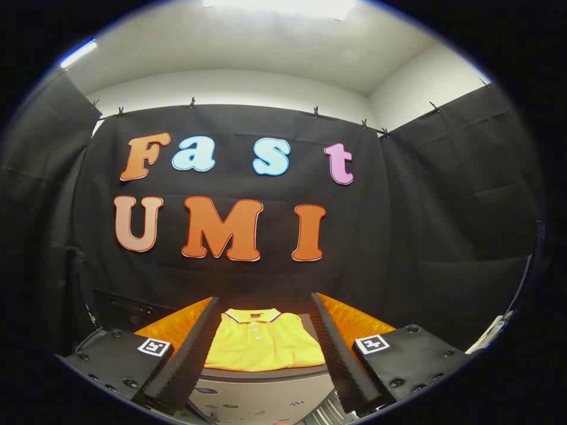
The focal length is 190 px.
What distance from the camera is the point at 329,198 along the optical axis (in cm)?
101.1

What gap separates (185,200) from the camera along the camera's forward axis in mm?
829

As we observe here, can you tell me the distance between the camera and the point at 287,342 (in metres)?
0.35

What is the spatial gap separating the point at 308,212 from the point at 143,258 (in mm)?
874

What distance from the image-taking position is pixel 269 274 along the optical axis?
2.839 ft

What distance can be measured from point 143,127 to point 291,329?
140.0cm

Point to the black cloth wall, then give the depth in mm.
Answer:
(414, 236), 943 mm

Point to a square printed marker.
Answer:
(155,346)

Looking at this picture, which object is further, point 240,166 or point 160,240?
point 240,166

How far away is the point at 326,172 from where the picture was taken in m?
1.05

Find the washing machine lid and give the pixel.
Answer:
(261,375)

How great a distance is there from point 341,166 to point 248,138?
0.57m

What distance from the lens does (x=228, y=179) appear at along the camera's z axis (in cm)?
90.4

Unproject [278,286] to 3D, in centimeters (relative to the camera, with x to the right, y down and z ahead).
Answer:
(-1.9, 40.6, 86.4)

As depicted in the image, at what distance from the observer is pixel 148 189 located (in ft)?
2.63

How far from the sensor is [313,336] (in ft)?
1.34

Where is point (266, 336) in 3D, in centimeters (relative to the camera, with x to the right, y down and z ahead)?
(-3.4, 35.0, 38.2)

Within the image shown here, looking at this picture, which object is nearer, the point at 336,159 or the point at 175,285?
the point at 175,285

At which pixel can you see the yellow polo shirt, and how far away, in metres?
[261, 346], 0.336 metres

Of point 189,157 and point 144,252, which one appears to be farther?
point 189,157

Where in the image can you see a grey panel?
(261, 401)

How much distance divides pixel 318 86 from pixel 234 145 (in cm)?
162.4
